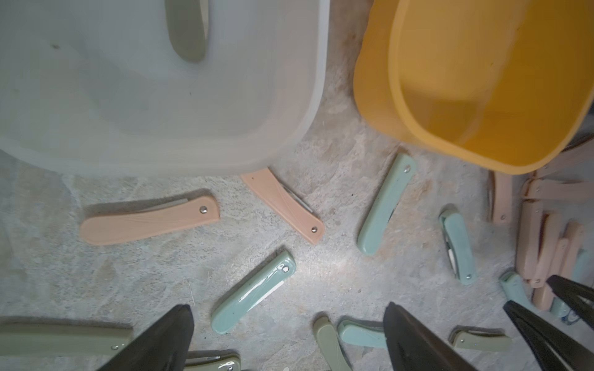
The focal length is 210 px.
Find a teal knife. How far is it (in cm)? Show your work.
Position in the image: (269, 279)
Endpoints: (212, 328), (292, 258)
Size in pixels = √((292 - 212)² + (328 - 258)²) = 106 px
Real size ≈ 9.5 cm
Distance = focal length · real size / size in pixels = 210 · 9.5 / 106 = 18.8 cm
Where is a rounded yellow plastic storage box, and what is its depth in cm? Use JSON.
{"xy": [475, 75], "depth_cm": 19.1}
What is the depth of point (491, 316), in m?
0.283
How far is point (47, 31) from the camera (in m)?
0.129
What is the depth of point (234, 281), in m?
0.197
